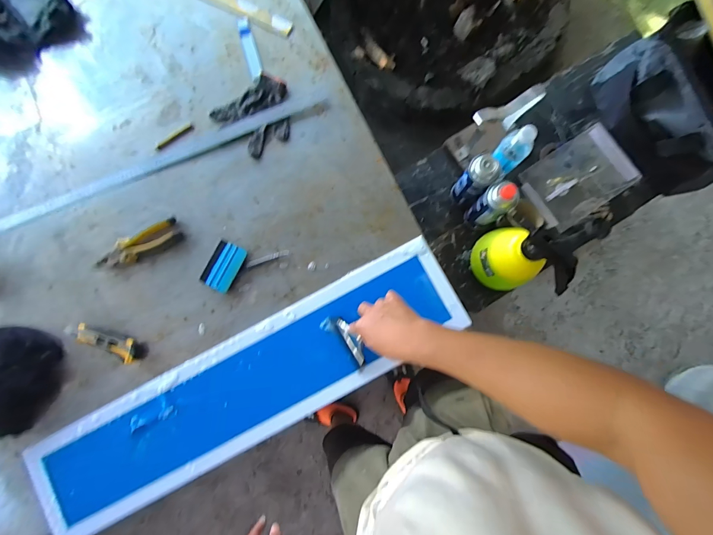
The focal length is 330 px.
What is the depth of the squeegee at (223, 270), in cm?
68.5
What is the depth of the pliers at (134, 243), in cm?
68.6
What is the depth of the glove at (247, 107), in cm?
71.8
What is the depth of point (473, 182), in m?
0.745
